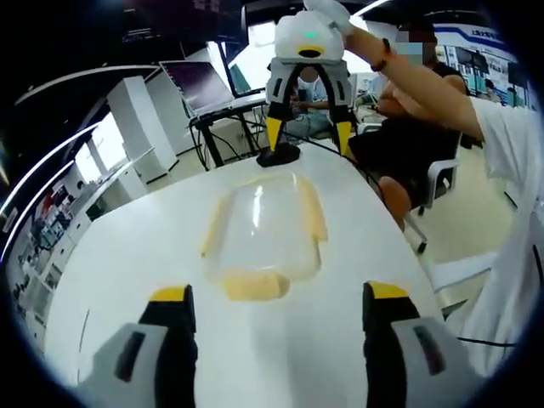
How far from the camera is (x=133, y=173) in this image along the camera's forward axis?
6.949 ft

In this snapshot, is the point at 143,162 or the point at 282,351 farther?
the point at 143,162

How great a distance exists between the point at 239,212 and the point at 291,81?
0.21m

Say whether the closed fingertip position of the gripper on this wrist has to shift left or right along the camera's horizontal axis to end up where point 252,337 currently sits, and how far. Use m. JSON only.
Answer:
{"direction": "left", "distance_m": 0.020}

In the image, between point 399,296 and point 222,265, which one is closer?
point 399,296

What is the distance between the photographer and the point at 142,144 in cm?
288.7

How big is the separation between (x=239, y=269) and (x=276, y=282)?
0.05 m

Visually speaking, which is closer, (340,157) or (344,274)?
(344,274)

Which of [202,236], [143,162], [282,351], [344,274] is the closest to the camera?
[282,351]

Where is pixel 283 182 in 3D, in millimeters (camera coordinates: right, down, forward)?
(12, -37, 319)

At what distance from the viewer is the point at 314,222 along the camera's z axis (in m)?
0.22

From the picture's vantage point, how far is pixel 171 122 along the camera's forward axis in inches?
140.06

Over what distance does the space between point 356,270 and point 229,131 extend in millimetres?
1991

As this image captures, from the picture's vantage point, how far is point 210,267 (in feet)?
0.69

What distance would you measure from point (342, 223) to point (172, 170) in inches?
159.95

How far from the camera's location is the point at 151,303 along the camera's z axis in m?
0.06

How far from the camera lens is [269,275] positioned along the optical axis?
0.17 m

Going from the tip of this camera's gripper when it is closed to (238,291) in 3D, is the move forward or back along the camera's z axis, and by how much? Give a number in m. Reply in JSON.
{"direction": "forward", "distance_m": 0.050}

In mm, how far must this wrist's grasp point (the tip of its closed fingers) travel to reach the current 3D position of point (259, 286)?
59

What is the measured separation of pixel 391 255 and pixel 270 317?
138 mm

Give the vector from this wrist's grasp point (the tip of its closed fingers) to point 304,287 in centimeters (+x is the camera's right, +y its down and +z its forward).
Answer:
(3.0, 3.3, 3.8)

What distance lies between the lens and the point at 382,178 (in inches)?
22.54

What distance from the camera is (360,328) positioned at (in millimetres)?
113

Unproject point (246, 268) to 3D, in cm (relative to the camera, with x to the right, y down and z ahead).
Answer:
(-3.5, 7.6, 19.7)

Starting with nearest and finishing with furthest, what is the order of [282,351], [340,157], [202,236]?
[282,351] < [202,236] < [340,157]

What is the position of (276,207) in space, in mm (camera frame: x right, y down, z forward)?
(0, 7, 268)

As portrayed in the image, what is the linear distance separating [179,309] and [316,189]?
25.2 centimetres
